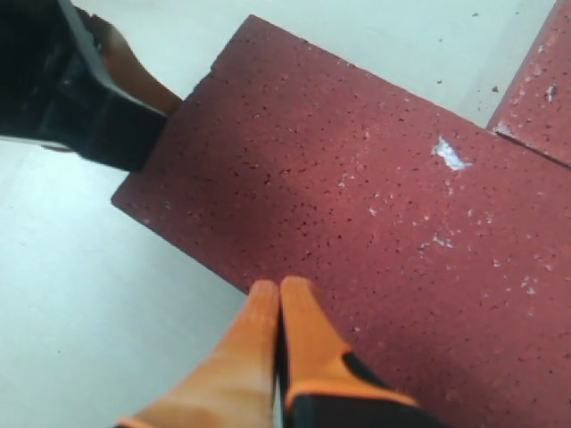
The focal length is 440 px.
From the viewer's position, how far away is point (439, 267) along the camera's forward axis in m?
0.180

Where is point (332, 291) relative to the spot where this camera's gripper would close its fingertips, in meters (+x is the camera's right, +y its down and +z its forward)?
(0.021, 0.007, 0.062)

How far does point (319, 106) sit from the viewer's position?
20.2 cm

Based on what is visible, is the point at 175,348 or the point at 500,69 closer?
the point at 175,348

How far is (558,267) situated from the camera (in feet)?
0.577

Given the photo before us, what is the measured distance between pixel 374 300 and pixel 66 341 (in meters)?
0.161

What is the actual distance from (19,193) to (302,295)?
229mm

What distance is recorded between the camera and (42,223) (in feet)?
0.835

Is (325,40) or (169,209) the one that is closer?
(169,209)

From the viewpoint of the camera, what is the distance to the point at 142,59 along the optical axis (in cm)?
29.4

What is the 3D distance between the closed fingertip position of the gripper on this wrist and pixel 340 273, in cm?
6.8

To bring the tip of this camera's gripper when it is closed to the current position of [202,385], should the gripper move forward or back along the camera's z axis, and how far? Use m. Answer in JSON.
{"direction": "back", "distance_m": 0.051}

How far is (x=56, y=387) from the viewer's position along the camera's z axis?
22.4 cm

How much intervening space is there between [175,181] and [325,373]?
0.142 metres

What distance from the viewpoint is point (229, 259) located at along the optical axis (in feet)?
0.615

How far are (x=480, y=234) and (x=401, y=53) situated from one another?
14.5 centimetres

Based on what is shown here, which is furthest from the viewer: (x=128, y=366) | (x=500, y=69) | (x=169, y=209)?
(x=500, y=69)

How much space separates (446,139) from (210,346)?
0.150 metres

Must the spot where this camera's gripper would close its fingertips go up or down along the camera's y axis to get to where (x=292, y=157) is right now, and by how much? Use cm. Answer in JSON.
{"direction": "up", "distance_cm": 4.9}

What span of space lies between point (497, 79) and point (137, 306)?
245mm

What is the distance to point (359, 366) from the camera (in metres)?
0.077

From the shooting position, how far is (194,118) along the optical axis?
0.207 metres

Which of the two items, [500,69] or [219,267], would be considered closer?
[219,267]

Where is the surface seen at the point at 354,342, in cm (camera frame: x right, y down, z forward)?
(2.8, 5.9, 17.7)

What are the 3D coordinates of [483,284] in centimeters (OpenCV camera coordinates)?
(8.0, 3.5, 17.7)

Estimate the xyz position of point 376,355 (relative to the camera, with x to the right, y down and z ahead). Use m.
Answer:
(0.037, 0.063, 0.175)

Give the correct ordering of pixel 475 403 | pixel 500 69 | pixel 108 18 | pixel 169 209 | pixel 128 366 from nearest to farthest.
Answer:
pixel 475 403 → pixel 169 209 → pixel 128 366 → pixel 500 69 → pixel 108 18
